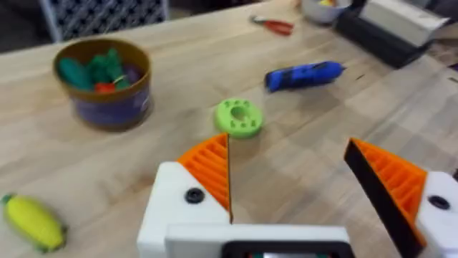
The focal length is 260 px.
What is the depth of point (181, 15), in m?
2.058
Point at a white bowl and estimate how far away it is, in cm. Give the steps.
Location: (322, 13)
Opposite edges: (302, 11), (341, 11)
Size in the image = 341 - 302 = 39 px
Real size: about 11.7 cm
Depth = focal length * real size / size in the image = 260 * 11.7 / 39 = 78.0 cm
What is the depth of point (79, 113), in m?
0.408
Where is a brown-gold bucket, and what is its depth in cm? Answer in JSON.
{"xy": [113, 110], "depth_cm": 38.7}
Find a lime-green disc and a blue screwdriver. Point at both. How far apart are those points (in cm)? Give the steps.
Lime-green disc: at (237, 114), depth: about 50.2 cm
Blue screwdriver: at (305, 75), depth: about 57.4 cm
Gap in the image plane: about 17.7 cm
Depth gap = 57.4 - 50.2 = 7.2 cm
Distance = sqrt(gap in the image plane^2 + depth gap^2) = sqrt(17.7^2 + 7.2^2) = 19.1 cm
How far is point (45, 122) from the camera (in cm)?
42.4
